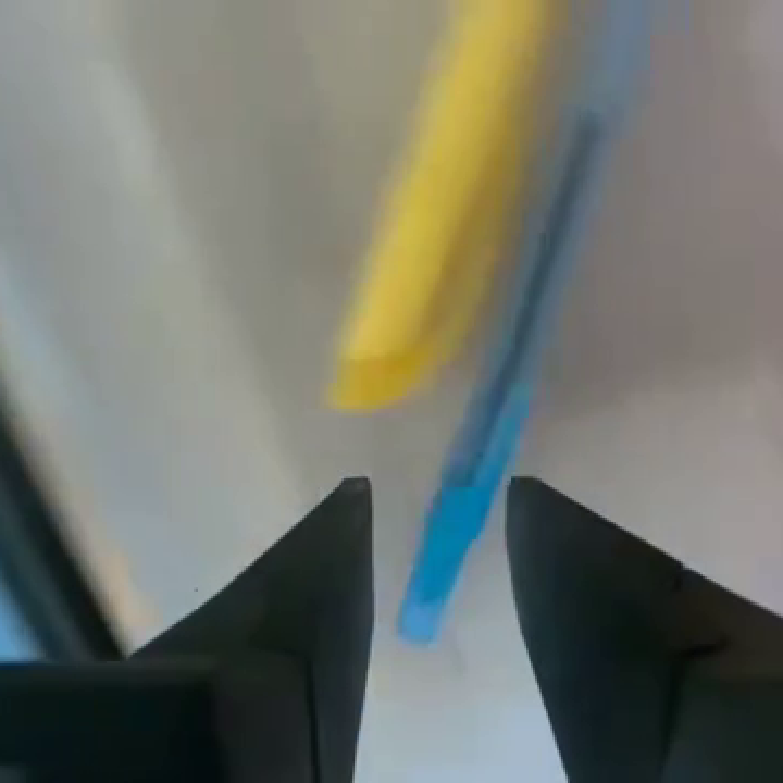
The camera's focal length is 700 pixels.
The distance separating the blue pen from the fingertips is five centimetres.
